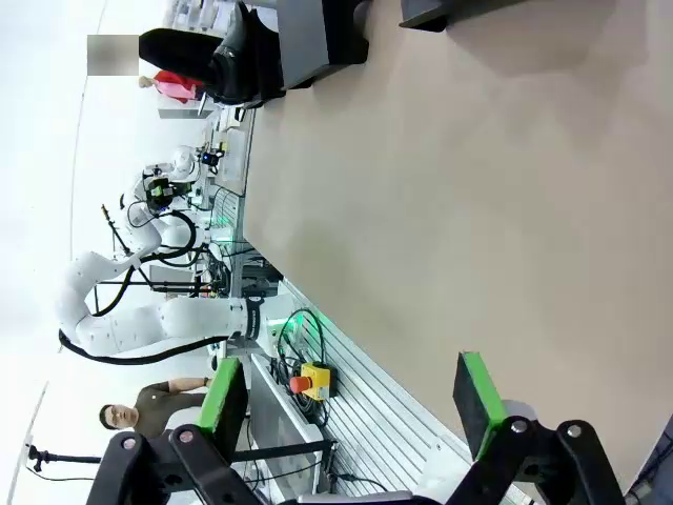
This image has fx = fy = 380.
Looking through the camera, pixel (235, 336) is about 107.4 cm away.
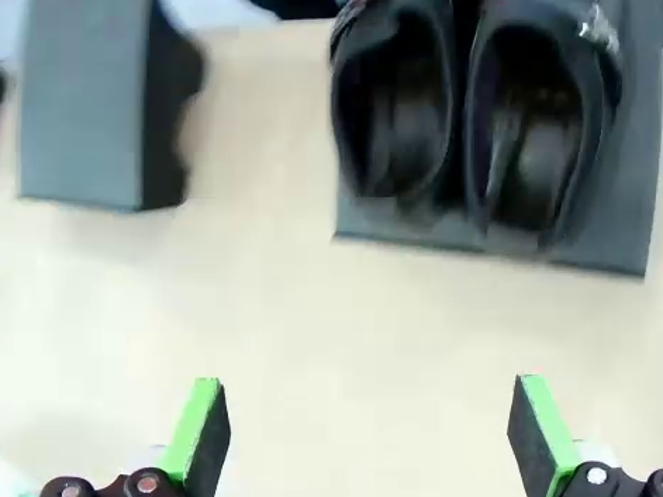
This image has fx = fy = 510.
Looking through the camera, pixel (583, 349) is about 33.6 cm away.
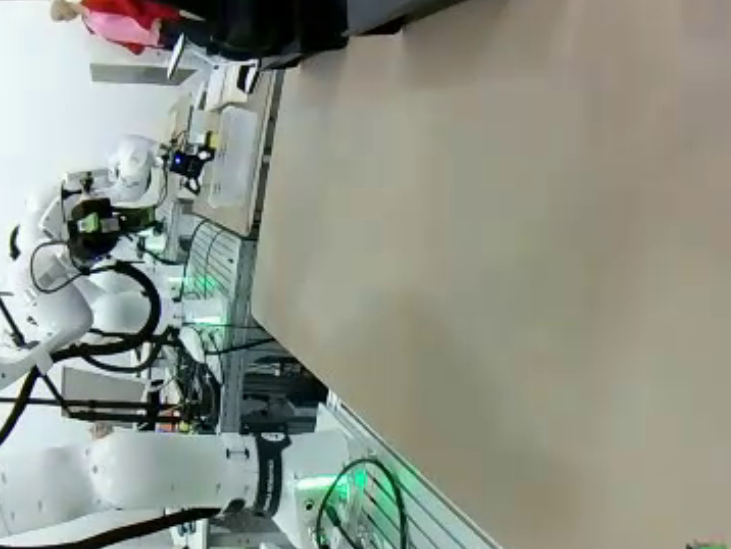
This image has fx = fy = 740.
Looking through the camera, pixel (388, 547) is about 96.9 cm away.
